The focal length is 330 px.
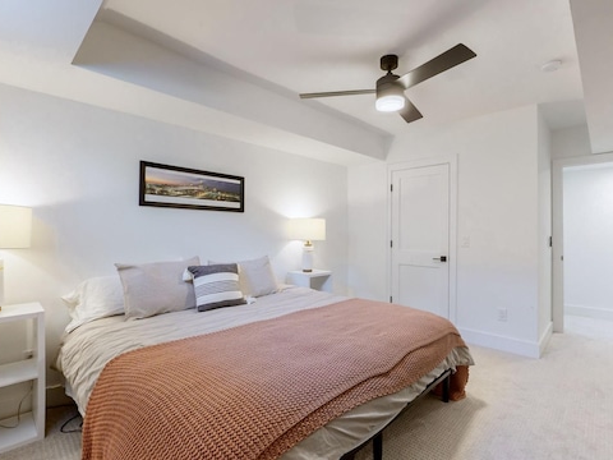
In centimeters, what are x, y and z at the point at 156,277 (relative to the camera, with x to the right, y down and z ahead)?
(-106, 34, 241)

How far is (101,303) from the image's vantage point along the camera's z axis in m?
2.29

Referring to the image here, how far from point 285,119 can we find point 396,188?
5.78 feet

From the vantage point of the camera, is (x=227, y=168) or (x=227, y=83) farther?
(x=227, y=168)

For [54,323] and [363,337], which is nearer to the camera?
[363,337]

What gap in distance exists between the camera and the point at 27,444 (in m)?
1.91

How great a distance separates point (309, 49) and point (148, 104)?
4.12 ft

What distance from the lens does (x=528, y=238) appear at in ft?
9.77

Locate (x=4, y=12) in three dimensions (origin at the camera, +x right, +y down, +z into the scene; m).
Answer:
(-1.31, -0.95, 1.52)

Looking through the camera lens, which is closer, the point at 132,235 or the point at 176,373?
the point at 176,373

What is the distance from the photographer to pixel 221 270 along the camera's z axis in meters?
2.62

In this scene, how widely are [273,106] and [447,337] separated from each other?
234cm

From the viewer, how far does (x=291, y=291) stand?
120 inches

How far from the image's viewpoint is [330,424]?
1199 millimetres

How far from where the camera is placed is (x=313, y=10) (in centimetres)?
181

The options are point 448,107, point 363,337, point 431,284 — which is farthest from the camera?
point 431,284

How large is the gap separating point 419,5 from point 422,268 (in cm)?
281

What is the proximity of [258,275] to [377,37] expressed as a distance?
2082 mm

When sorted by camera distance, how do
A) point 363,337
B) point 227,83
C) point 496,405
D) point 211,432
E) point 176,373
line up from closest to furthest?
point 211,432 < point 176,373 < point 363,337 < point 496,405 < point 227,83

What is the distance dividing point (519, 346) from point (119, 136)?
3.99m

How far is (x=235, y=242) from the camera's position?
338cm

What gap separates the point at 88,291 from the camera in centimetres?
234

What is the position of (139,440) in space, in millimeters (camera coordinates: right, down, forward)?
(-544, 692, 1113)
